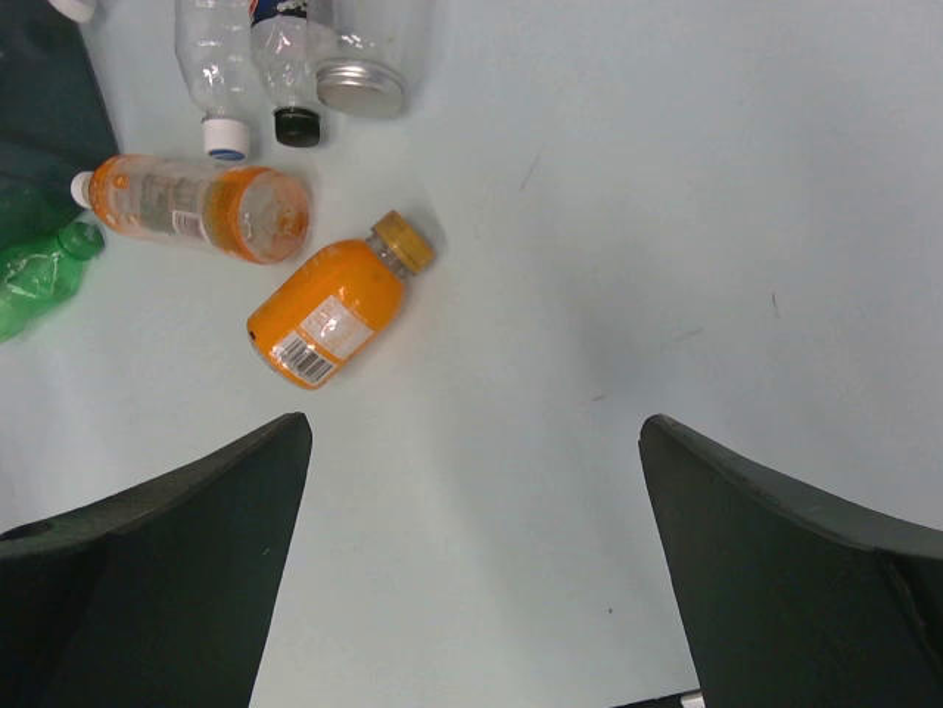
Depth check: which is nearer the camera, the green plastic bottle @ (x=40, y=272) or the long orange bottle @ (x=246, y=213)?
the long orange bottle

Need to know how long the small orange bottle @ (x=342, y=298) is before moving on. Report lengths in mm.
116 millimeters

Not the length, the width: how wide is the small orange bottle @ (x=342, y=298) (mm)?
59 millimeters

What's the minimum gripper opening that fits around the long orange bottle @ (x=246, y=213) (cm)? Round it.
6 centimeters

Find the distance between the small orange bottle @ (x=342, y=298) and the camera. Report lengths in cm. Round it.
33 centimeters

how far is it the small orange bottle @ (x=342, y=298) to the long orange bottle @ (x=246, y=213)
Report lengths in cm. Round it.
10 centimeters

